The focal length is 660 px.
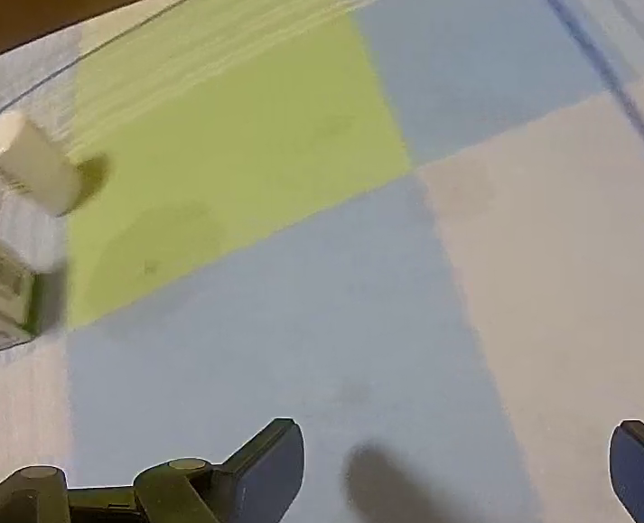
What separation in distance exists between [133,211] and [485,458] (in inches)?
6.98

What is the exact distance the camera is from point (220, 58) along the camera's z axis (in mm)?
307

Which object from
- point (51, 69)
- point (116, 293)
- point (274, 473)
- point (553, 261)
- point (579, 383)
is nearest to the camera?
point (274, 473)

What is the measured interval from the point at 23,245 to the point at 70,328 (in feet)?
0.216

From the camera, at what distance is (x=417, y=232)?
0.220 meters

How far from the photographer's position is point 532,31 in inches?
9.59

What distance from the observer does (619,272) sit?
18.6cm

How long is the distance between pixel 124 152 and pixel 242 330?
0.122 m

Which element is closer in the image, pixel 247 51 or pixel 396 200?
pixel 396 200

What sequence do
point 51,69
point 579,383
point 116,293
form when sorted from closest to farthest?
point 579,383 < point 116,293 < point 51,69

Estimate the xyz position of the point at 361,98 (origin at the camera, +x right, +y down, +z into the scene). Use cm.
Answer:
(1.4, -6.3, 25.8)

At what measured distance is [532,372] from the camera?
183mm

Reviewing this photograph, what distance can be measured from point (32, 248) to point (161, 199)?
0.075 meters

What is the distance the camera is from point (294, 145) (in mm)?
260

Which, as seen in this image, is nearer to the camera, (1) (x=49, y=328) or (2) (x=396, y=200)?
(2) (x=396, y=200)

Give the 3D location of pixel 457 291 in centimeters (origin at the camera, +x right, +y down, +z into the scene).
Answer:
(4.1, 0.9, 20.4)

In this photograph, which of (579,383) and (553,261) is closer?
(579,383)

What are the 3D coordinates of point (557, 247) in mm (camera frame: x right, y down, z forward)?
(72, -4, 198)

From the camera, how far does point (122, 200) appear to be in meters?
0.285

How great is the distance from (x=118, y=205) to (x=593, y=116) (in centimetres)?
19.5

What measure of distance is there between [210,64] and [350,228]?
12.8 centimetres

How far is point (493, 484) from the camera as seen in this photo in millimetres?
172

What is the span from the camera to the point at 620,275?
0.186 m
